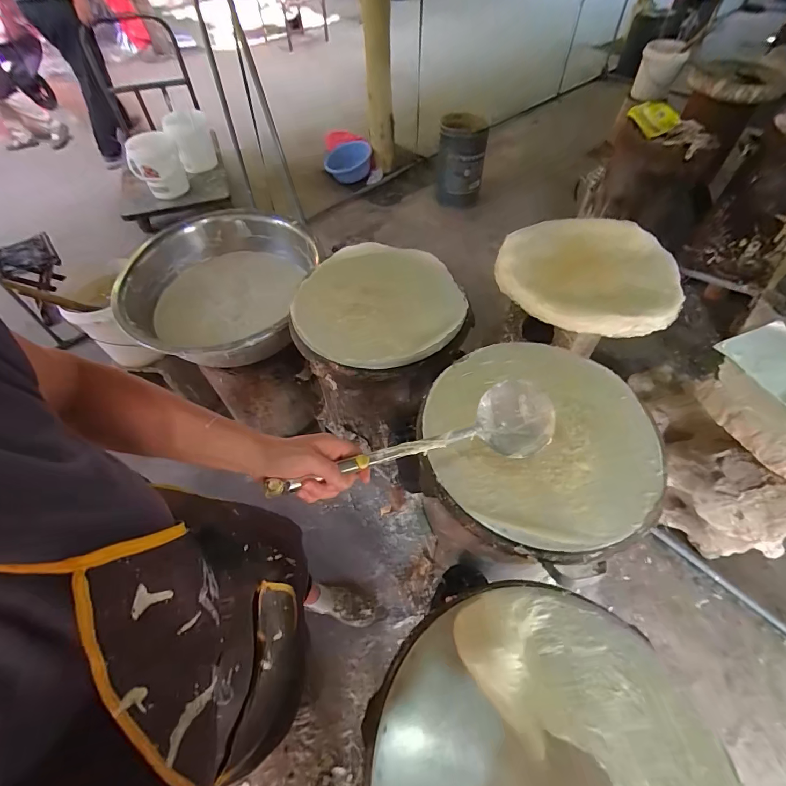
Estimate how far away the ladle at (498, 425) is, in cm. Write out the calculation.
Endpoints: (265, 480), (553, 434)
Actual span ~ 35.3 cm
Apparent span = sqrt((553 - 265)**2 + (480 - 434)**2) = 292 px
Focal length ~ 390 px
Distance from the camera = focal length * actual span / apparent span = 390 * 35.3 / 292 = 47.1 cm
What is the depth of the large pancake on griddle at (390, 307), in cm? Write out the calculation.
Endpoints: (291, 307), (468, 307)
Actual span ~ 40.7 cm
Apparent span = 468 - 291 = 177 px
Distance from the camera = focal length * actual span / apparent span = 390 * 40.7 / 177 = 89.7 cm
